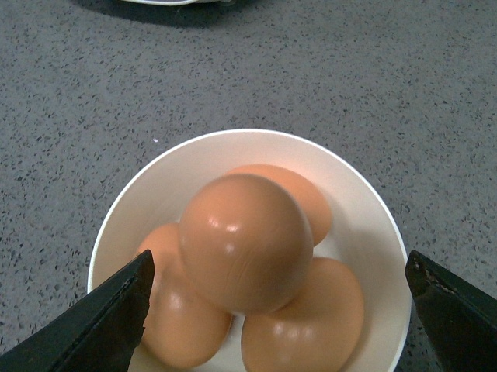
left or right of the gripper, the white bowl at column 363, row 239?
My answer: right.
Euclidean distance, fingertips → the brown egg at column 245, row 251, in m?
approx 0.024 meters
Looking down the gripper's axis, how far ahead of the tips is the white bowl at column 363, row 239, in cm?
I'd say 2.3 centimeters.
